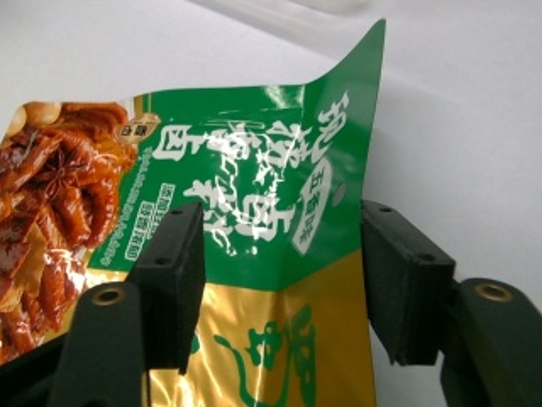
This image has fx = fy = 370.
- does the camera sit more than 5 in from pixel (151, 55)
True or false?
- True.
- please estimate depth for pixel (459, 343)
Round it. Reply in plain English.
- It's 3 in away.
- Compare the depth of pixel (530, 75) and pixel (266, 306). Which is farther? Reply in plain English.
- Pixel (530, 75) is the farther one.
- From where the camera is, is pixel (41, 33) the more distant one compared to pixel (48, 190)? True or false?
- True.
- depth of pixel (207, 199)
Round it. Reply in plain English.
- Somewhere near 6 in.
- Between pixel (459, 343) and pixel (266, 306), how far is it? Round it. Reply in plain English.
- It comes to 3 in.
